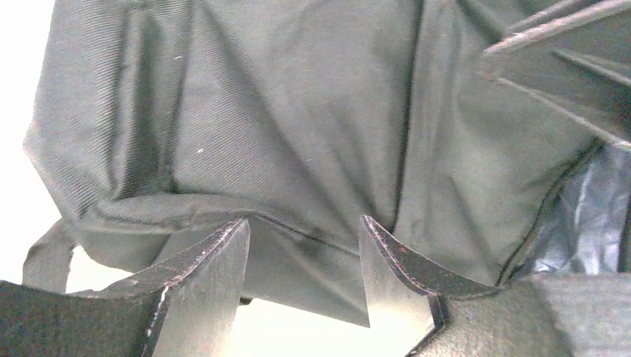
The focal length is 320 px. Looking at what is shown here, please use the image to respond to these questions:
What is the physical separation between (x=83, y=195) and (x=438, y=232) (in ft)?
0.809

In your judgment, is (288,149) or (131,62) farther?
(288,149)

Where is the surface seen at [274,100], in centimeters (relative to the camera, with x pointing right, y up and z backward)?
(-2.8, 5.2, -20.5)

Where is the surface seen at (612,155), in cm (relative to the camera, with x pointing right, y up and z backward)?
(26.2, 2.4, -28.4)

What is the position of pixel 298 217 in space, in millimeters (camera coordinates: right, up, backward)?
(-13, -23, -214)

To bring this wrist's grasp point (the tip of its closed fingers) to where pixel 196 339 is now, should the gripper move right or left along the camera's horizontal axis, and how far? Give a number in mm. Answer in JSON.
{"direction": "left", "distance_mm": 24}

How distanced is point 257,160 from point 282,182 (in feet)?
0.072

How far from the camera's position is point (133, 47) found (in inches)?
6.75

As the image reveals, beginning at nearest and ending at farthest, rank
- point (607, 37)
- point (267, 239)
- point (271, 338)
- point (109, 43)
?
1. point (607, 37)
2. point (109, 43)
3. point (267, 239)
4. point (271, 338)

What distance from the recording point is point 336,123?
219 millimetres

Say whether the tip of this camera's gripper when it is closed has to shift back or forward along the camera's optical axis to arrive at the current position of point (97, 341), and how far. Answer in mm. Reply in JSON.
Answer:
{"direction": "back", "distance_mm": 99}

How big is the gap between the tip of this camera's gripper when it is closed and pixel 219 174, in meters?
0.072

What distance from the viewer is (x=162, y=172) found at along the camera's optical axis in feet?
0.633

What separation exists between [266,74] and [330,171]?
76 mm

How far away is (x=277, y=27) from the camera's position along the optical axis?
0.650 ft

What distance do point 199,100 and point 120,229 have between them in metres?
0.085

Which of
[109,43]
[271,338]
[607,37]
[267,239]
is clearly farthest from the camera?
[271,338]

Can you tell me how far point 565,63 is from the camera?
5.53 inches

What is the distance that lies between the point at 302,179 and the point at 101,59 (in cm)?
12.9

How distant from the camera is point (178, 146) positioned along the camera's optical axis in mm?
192

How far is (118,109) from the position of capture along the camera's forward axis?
0.170 metres

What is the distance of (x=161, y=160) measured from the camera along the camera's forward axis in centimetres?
19.1

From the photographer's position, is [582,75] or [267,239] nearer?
[582,75]

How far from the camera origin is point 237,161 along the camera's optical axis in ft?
0.636

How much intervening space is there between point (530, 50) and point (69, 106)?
0.228m

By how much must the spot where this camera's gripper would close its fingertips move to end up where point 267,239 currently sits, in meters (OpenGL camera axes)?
(-0.026, -0.018, -0.060)
